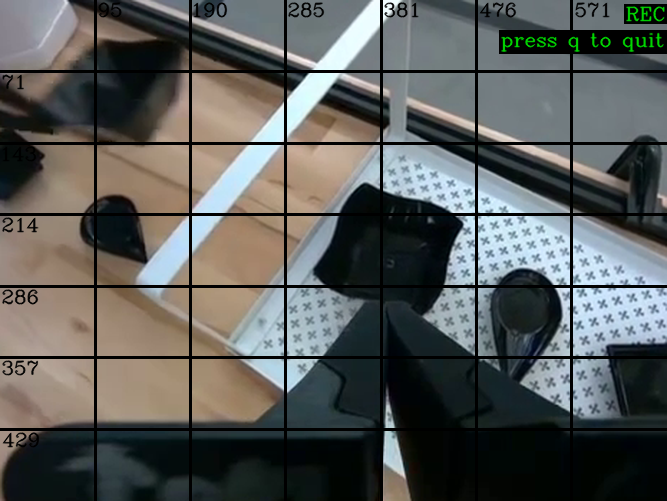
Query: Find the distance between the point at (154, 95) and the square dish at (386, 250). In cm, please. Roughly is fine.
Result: 20 centimetres
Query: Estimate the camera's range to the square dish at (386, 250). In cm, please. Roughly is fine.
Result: 37 centimetres
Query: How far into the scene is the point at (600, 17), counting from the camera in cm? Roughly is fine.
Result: 156 centimetres
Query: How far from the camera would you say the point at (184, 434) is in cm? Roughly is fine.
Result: 4 centimetres
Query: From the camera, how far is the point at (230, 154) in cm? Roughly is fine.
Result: 43 centimetres
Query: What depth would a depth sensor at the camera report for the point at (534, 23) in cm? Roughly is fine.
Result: 158 centimetres
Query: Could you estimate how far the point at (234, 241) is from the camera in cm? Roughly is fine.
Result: 39 centimetres
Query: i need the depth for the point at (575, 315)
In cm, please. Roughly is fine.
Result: 34 centimetres
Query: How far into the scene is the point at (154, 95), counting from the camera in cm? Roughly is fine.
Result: 31 centimetres
